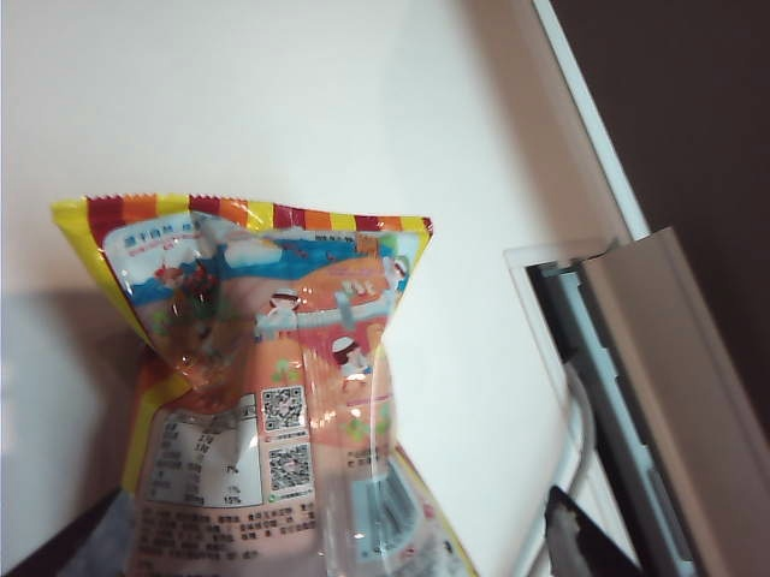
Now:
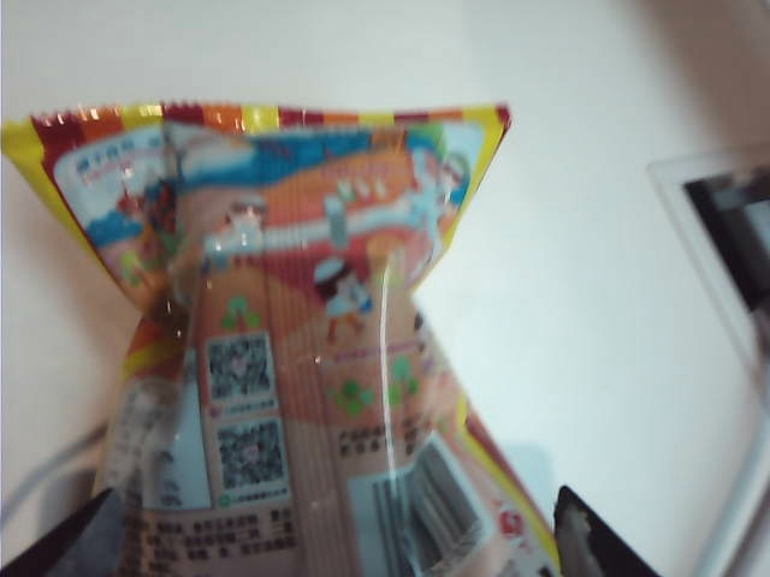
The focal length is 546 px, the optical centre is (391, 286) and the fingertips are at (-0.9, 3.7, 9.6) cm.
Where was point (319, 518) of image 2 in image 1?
[332, 509]
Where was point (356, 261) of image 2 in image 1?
[360, 339]
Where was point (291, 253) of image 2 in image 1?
[317, 331]
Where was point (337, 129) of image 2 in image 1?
[331, 235]
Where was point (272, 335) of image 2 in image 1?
[305, 387]
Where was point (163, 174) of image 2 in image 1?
[198, 255]
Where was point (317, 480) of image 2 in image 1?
[332, 483]
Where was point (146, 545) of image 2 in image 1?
[205, 532]
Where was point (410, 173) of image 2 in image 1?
[383, 275]
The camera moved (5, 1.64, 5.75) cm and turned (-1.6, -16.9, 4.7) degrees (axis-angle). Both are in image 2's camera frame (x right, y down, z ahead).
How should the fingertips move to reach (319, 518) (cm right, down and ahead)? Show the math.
Same point in image 1: (332, 509)
Lens distortion: small
With the camera's turn undone = (332, 509) rotated by (1.6, 16.9, -4.7) degrees = (512, 492)
Shift in x = 512 - 319 = 193 px
Pixels from centre = 512 - 391 = 121 px
Depth = (focal length * move right - pixels from centre * move ahead) / shift = (546 * 5 - 121 * 5.75) / 193 = (2730 - 695.75) / 193 = 2034.25 / 193 = 10.5 cm
Right of the camera = (x - centre x) * depth / focal length = (319 - 391) * 10.5 / 546 = -1.4 cm
Down from the camera = (y - centre y) * depth / focal length = (518 - 286) * 10.5 / 546 = 4.5 cm
Offset = (right, down, depth) - fingertips = (-1.4, 4.5, 10.5) - (-0.9, 3.7, 9.6) = (-0.5, 0.8, 0.9) cm
Would closing now pinch that exact spot? maybe
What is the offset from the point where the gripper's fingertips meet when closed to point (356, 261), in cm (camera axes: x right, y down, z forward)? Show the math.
Same point in image 1: (360, 339)
Lens distortion: small
With the camera's turn undone = (360, 339) rotated by (1.6, 16.9, -4.7) degrees = (527, 320)
Shift in x = 527 - 356 = 171 px
Pixels from centre = 527 - 391 = 136 px
Depth = (focal length * move right - pixels from centre * move ahead) / shift = (546 * 5 - 136 * 5.75) / 171 = (2730 - 782) / 171 = 1948 / 171 = 11.4 cm
Right of the camera = (x - centre x) * depth / focal length = (356 - 391) * 11.4 / 546 = -0.7 cm
Down from the camera = (y - centre y) * depth / focal length = (261 - 286) * 11.4 / 546 = -0.5 cm
Offset = (right, down, depth) - fingertips = (-0.7, -0.5, 11.4) - (-0.9, 3.7, 9.6) = (0.2, -4.2, 1.8) cm
Would closing now pinch that exact spot? no
